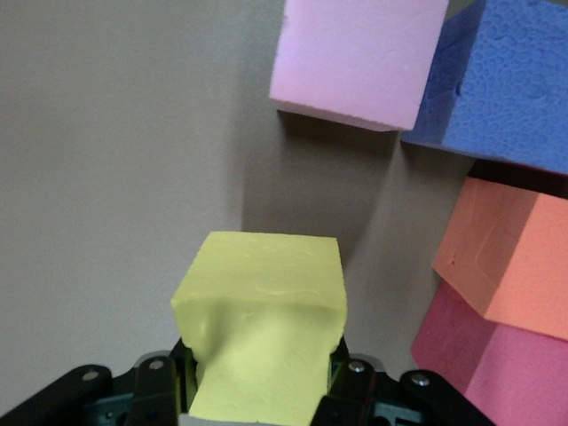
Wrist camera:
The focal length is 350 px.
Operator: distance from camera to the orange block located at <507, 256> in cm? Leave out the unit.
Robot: 15.0
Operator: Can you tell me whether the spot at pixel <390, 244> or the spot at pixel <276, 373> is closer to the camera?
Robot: spot at pixel <276, 373>
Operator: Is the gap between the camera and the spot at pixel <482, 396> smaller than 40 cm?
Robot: yes
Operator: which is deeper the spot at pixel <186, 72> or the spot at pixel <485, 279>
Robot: spot at pixel <186, 72>
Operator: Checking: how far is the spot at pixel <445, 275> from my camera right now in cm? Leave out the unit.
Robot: 19.4
